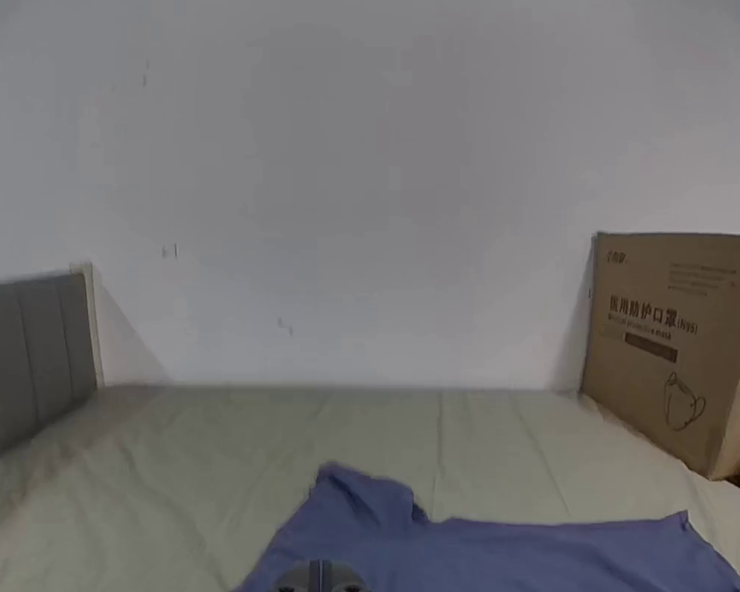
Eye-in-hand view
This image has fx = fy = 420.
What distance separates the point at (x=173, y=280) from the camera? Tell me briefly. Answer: Estimated at 112.1 centimeters.
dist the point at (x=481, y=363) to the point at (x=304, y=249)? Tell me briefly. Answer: Estimated: 60.2 centimeters.
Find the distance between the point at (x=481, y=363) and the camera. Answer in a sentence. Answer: It's roughly 121.2 centimeters from the lens.
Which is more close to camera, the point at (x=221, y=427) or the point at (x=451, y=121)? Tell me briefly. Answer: Closer: the point at (x=221, y=427)
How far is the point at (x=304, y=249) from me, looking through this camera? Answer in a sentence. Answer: Its depth is about 114.5 centimeters.
